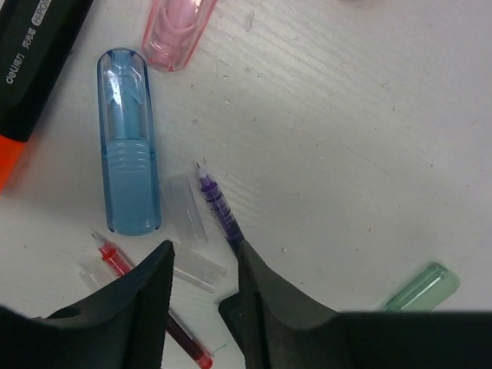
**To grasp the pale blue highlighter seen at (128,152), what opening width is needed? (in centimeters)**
2.3

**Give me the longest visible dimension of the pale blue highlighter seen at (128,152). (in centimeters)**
8.4

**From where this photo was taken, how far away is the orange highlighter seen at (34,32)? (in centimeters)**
12.5

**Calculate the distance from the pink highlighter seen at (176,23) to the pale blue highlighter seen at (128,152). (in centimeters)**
5.6

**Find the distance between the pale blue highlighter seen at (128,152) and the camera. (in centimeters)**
15.1

